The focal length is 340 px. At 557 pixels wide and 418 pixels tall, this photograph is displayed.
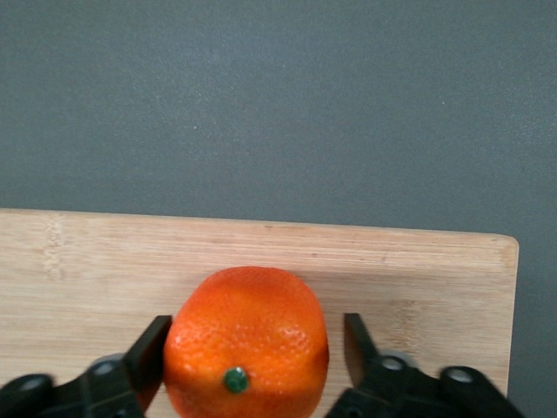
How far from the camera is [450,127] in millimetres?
184

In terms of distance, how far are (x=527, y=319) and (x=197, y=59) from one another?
0.766ft

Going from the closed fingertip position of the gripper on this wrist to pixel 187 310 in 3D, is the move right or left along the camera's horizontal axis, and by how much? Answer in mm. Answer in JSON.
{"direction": "left", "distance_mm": 26}

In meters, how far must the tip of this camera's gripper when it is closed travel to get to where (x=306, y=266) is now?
0.043

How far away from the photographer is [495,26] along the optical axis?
0.599ft

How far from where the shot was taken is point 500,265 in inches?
6.72

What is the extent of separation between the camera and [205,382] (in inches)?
4.54

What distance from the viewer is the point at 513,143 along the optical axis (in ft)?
0.605

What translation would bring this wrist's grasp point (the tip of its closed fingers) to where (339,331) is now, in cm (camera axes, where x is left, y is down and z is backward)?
(-4.1, 0.0, -1.2)

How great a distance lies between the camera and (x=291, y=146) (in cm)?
18.6

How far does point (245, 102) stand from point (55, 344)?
166mm

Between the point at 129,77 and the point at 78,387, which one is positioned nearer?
the point at 78,387

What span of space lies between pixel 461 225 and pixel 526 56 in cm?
9.8

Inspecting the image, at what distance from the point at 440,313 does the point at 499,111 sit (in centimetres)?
11.4

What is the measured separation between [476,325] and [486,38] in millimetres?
154

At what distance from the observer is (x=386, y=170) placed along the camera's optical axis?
0.185 m

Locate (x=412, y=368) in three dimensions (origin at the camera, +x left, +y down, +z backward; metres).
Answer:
(-0.042, 0.050, -0.107)

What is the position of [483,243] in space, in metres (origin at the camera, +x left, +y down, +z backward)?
(-0.103, 0.016, -0.171)

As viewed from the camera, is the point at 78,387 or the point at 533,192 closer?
the point at 78,387

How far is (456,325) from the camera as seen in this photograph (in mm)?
174

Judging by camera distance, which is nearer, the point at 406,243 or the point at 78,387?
the point at 78,387

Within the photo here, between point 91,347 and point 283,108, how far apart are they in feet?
0.543

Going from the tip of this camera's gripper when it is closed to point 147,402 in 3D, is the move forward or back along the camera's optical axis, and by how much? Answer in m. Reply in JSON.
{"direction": "back", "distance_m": 0.040}

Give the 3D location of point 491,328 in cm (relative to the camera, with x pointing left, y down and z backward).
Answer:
(-10.9, 6.0, -17.3)

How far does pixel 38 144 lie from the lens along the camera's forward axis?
18.7 centimetres
